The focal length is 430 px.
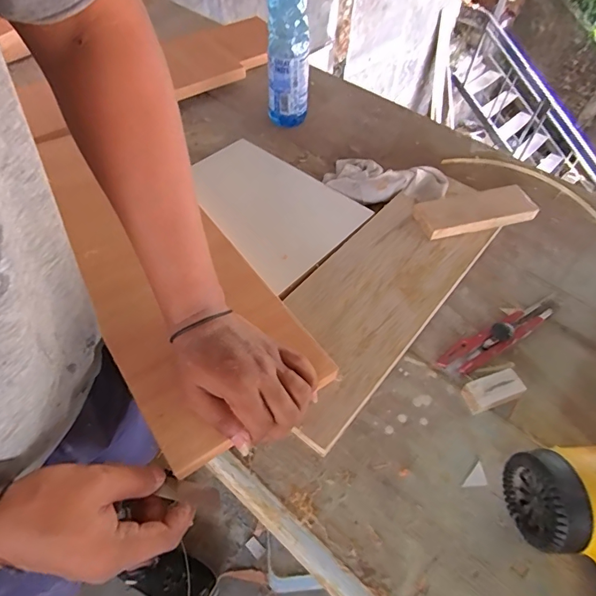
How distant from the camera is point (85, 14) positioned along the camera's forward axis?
0.253 metres

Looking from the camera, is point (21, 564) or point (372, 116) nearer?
point (21, 564)

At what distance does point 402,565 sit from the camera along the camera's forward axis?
12.94 inches

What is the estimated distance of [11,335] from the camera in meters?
0.240

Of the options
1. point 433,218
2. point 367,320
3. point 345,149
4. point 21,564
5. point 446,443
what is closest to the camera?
point 21,564

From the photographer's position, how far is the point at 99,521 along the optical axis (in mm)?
275

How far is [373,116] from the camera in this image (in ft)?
2.349

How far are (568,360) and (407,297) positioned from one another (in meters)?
0.186

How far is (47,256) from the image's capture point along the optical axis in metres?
0.276

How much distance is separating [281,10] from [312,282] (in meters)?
0.380

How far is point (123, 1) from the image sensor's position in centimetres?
25.6

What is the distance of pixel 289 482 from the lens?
1.182ft

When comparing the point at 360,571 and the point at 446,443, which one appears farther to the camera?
the point at 446,443

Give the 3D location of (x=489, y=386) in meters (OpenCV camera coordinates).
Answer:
(0.186, 0.086, 0.415)

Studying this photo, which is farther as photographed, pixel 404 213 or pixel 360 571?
pixel 404 213

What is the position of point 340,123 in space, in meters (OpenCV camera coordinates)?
(0.071, -0.289, 0.709)

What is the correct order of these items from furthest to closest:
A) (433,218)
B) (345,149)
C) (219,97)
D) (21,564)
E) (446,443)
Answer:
(219,97)
(345,149)
(433,218)
(446,443)
(21,564)

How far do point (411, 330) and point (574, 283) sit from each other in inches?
9.69

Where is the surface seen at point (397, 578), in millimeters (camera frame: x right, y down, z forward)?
(75, 212, 324)

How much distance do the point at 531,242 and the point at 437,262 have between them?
0.516 ft

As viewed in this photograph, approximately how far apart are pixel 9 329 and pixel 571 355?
0.516 meters

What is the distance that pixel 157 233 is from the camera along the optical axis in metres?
0.330

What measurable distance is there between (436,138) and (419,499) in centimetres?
54.3
